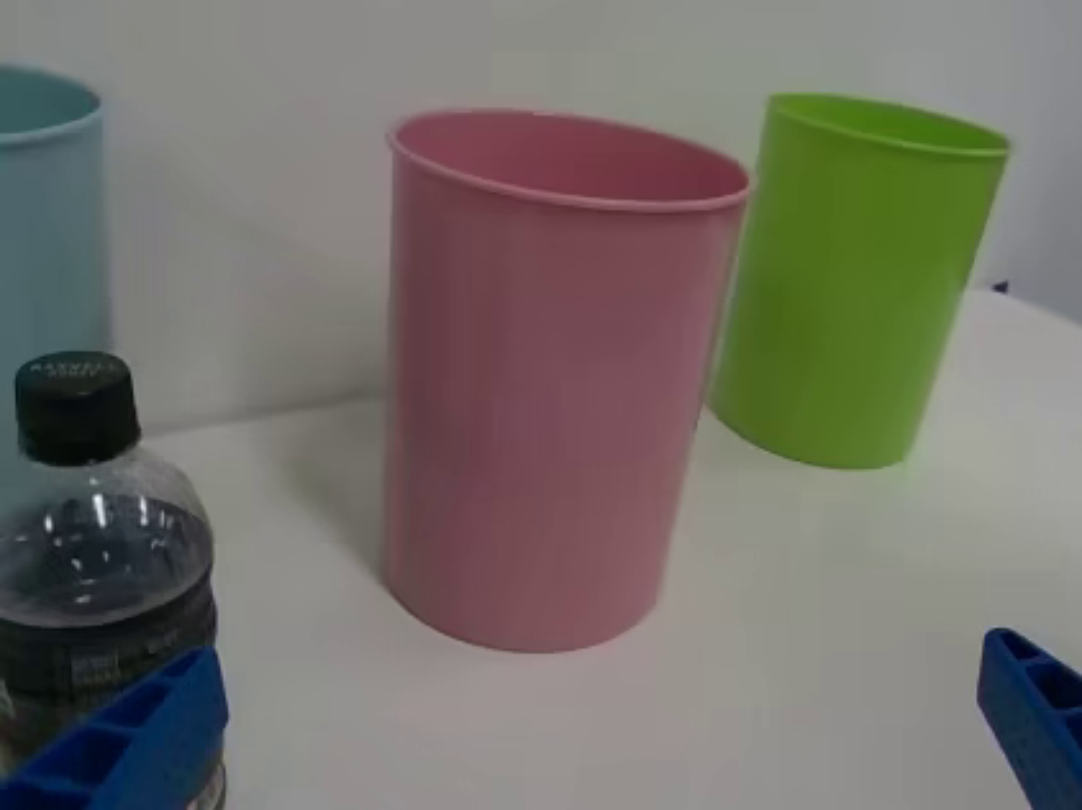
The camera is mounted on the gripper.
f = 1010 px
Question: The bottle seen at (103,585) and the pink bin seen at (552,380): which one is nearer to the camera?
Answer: The bottle

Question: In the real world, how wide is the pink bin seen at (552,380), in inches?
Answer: 5.5in

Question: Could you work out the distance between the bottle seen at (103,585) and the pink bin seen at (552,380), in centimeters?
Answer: 18.0cm

